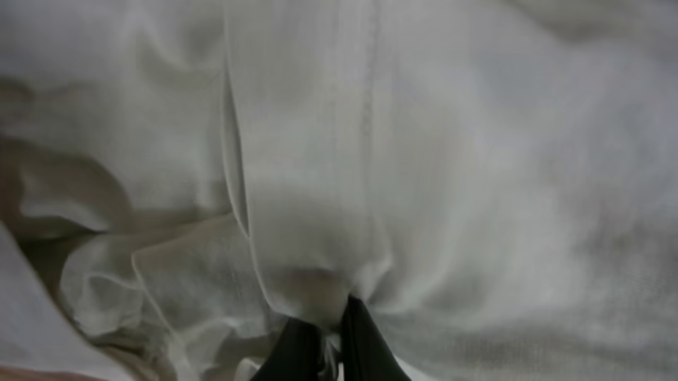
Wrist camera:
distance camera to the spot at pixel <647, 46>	2.9 inches
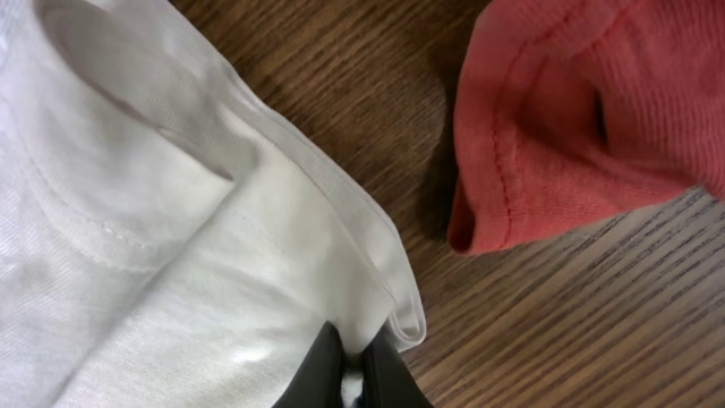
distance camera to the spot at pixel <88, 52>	3.0 inches
